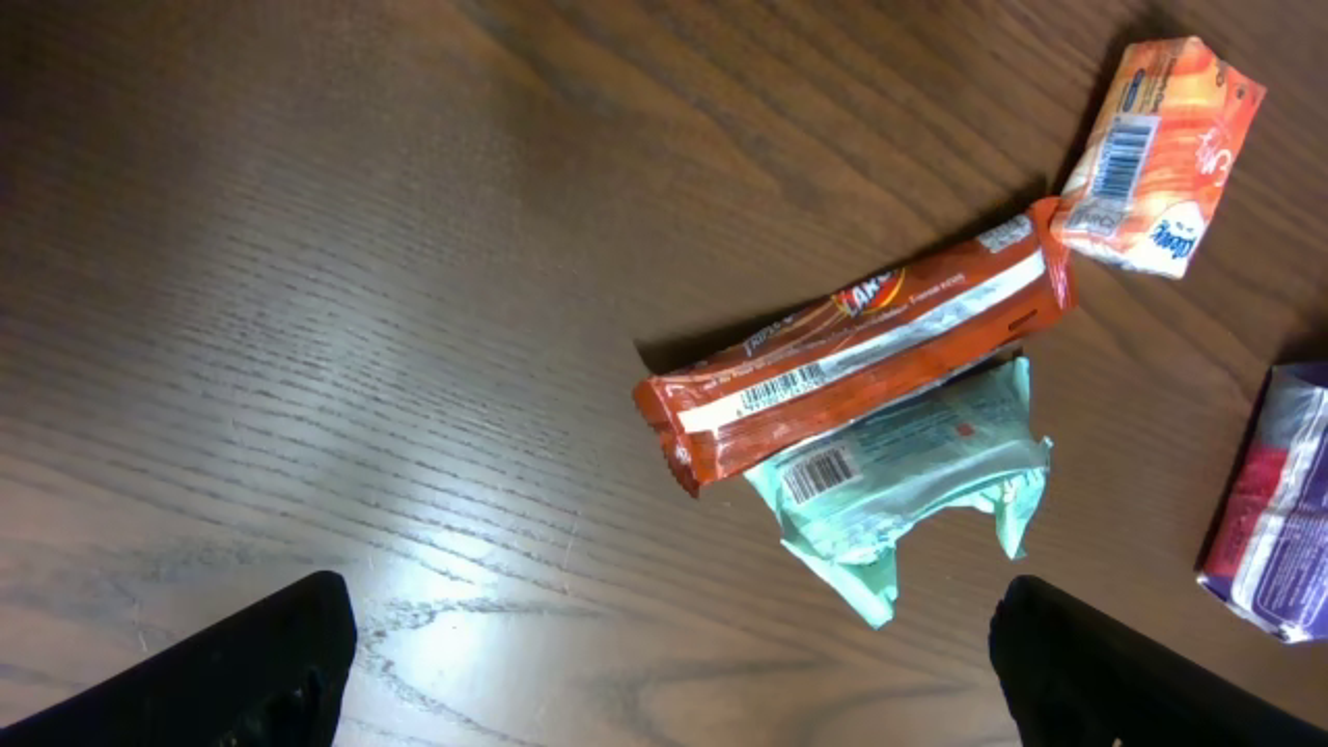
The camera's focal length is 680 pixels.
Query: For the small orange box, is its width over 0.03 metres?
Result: yes
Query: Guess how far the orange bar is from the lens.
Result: around 0.241 metres
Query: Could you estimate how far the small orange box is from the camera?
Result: around 0.230 metres
